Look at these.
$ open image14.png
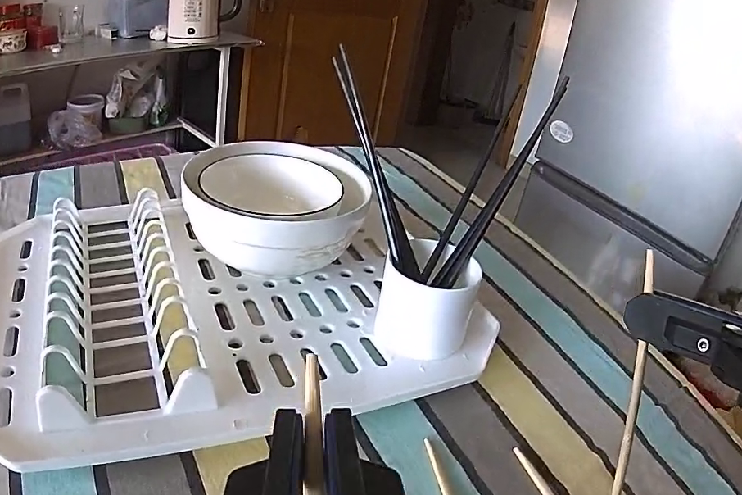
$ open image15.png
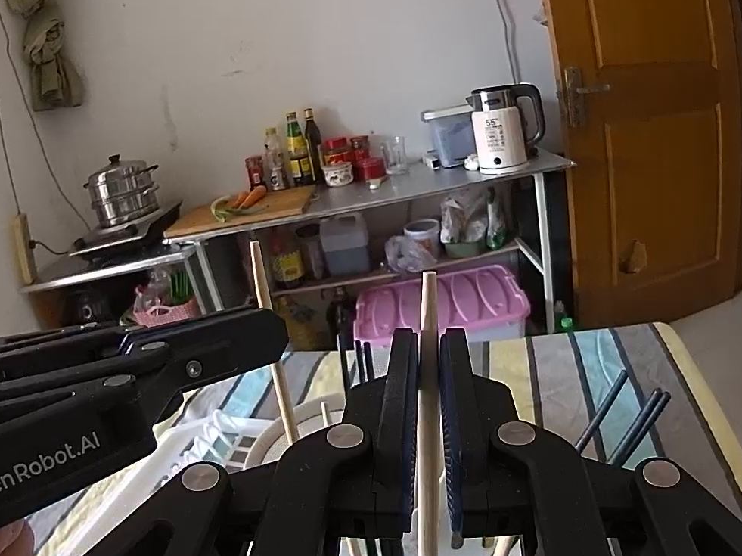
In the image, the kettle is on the right.
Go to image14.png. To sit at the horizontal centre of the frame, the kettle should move right.
